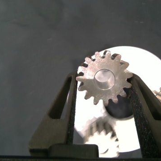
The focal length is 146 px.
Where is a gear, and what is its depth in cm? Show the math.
Position in the image: (104, 82)
Opposite edges: (77, 74), (126, 80)
Apparent size = √((126 − 77)² + (80 − 74)²) = 49 px
True size ≈ 3.7 cm
Distance = focal length × true size / apparent size = 146 × 3.7 / 49 = 11.0 cm
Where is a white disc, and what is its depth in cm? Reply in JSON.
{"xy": [154, 71], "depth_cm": 18.2}
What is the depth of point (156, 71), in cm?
18.2
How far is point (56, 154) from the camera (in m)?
0.060
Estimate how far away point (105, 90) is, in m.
0.110
